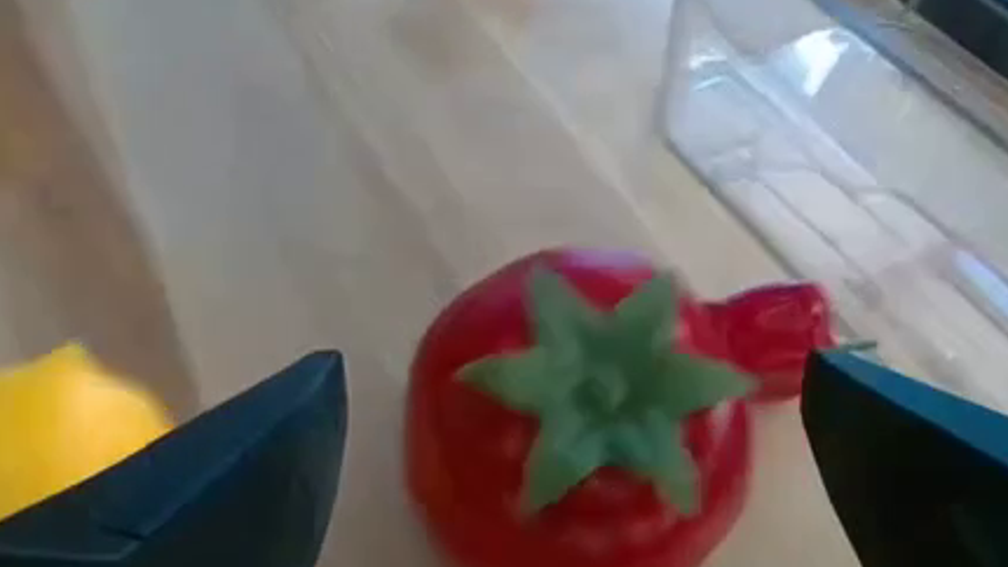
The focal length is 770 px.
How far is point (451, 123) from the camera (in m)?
0.257
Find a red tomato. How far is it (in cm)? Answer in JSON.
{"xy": [587, 558], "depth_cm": 12.5}
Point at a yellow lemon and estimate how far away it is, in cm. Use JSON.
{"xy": [41, 422], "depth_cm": 13.5}
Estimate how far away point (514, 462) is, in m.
0.125
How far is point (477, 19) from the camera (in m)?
0.294
